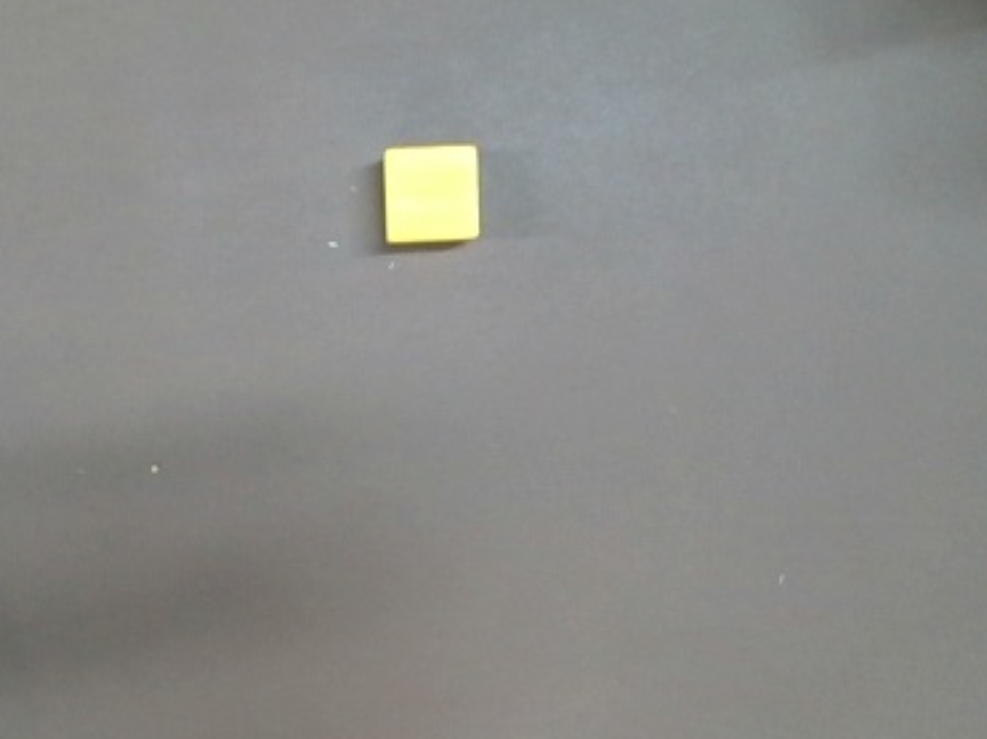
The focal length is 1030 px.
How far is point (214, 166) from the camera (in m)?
0.591
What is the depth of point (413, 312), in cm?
60.5
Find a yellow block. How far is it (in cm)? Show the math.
Location: (429, 179)
Opposite edges: (430, 148), (434, 243)
Size in pixels = √((434 − 430)² + (243 − 148)²) = 95 px
Actual size ≈ 5.1 cm
Depth = focal length × actual size ÷ size in pixels = 1030 × 5.1 ÷ 95 = 55.3 cm
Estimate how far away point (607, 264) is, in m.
0.597
